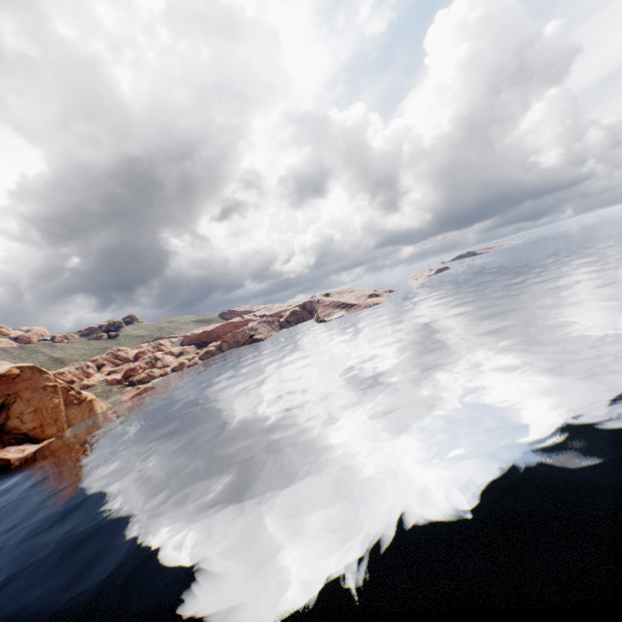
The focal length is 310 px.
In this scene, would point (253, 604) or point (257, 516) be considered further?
point (257, 516)

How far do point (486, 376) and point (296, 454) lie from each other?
2362 centimetres

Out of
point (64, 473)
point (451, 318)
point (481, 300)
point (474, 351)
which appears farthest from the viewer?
point (481, 300)

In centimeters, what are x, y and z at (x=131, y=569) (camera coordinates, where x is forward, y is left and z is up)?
(2362, 1362, -1960)

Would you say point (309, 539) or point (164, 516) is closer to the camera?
point (309, 539)

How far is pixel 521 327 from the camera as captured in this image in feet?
163

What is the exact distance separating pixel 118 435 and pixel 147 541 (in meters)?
41.6

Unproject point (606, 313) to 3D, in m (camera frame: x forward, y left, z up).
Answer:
(44.16, -42.02, -0.34)

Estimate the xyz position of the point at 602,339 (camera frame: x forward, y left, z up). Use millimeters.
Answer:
(36625, -34279, -3376)

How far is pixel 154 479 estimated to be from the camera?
37156mm

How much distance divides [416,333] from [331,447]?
4066cm

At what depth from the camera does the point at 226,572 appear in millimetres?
20562

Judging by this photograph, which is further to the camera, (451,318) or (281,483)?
(451,318)

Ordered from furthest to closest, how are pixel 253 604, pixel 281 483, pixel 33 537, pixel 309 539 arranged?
pixel 33 537, pixel 281 483, pixel 309 539, pixel 253 604

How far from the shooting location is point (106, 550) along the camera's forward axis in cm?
2680

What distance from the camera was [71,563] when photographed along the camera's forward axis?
26562 mm

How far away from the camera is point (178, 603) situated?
63.8 feet

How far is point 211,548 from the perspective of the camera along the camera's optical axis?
75.8 ft

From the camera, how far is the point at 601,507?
17062mm

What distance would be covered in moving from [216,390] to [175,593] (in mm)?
53336

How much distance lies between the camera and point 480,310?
68.2 metres

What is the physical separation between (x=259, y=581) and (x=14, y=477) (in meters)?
62.0

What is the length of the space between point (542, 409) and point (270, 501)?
2484 cm
